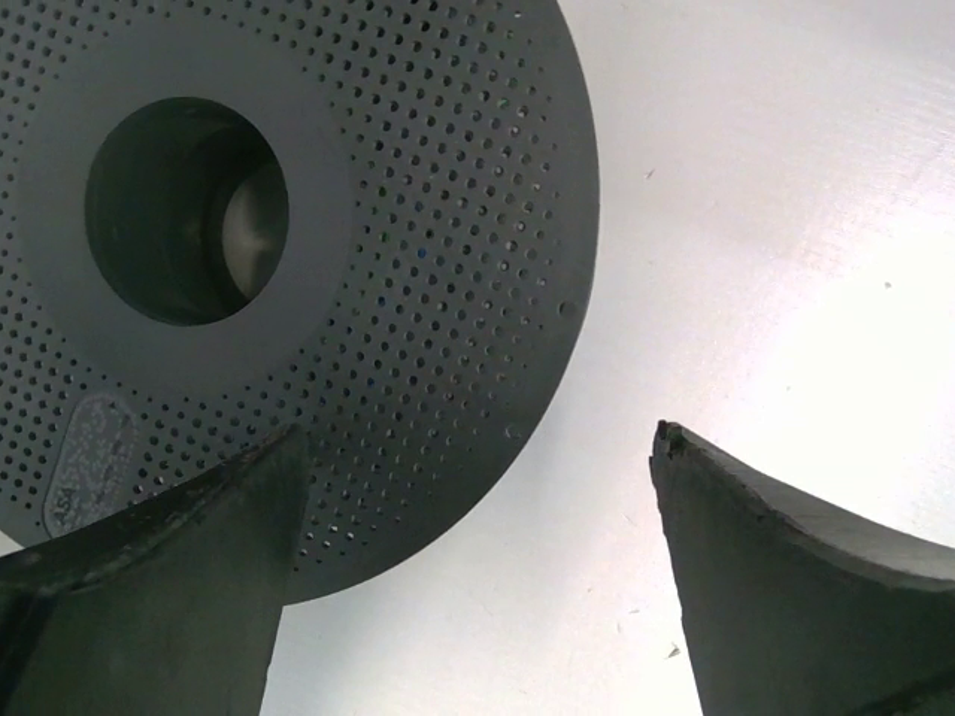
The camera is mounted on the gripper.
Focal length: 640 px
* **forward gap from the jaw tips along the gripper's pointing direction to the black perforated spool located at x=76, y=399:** 0.6 inches.
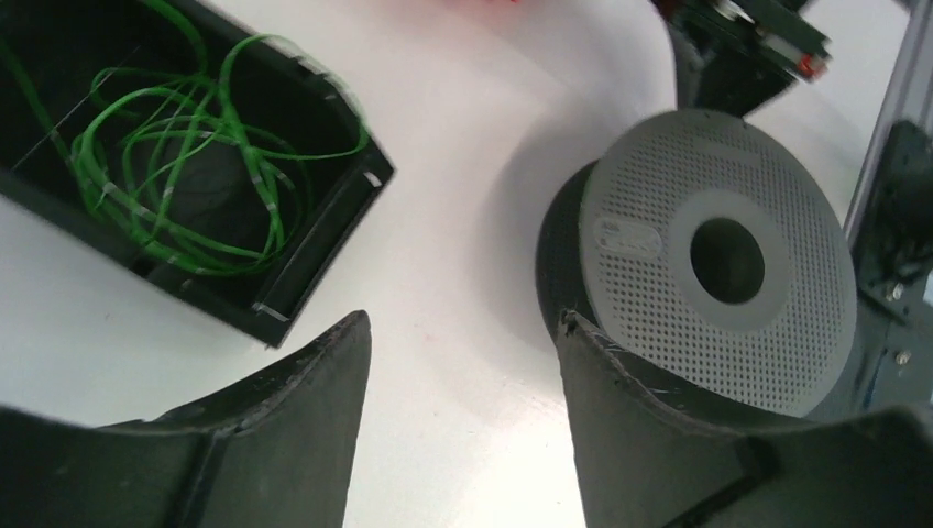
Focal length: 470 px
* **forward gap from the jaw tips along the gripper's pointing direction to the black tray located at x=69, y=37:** 6.2 inches.
